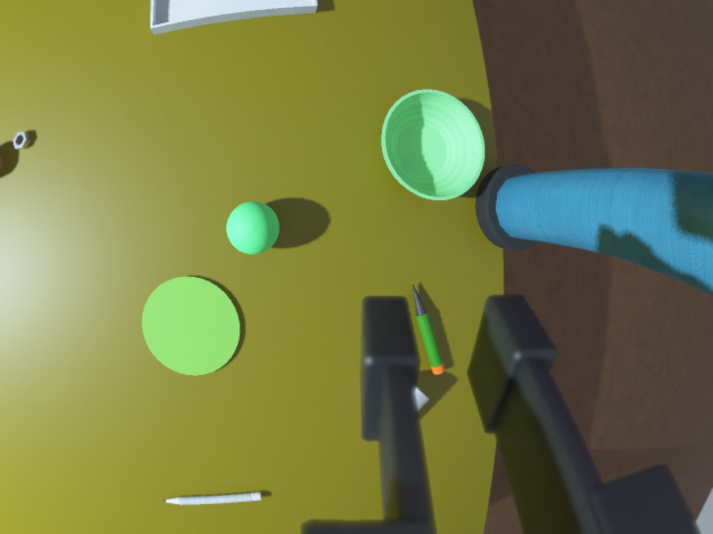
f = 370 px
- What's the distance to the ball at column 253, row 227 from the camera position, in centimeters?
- From the viewpoint of this photo, the ball at column 253, row 227 is 26.8 centimeters away.
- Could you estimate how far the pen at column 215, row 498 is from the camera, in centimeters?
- The pen at column 215, row 498 is at a depth of 31.9 centimeters.
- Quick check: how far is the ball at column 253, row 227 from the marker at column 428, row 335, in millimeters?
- Between the ball at column 253, row 227 and the marker at column 428, row 335, the distance is 192 millimeters.
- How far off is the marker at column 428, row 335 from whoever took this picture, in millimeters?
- From the viewpoint of this photo, the marker at column 428, row 335 is 348 millimeters away.
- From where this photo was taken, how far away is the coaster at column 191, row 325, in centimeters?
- In this image, the depth of the coaster at column 191, row 325 is roughly 30.1 centimeters.
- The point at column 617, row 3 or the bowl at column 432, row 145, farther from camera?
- Of the two, the point at column 617, row 3 and the bowl at column 432, row 145, the farther is the point at column 617, row 3.
